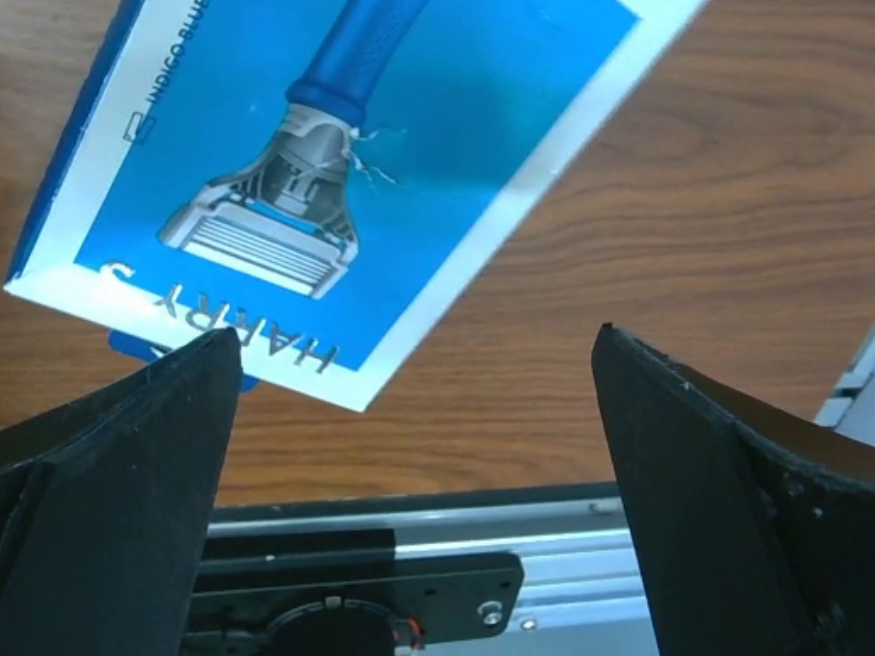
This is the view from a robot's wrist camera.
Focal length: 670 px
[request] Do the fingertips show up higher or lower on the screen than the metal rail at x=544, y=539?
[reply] higher
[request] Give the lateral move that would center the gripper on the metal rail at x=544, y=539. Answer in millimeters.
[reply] right by 66 millimeters
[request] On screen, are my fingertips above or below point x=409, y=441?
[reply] above
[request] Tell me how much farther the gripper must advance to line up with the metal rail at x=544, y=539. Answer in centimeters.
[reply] 2.9 centimeters
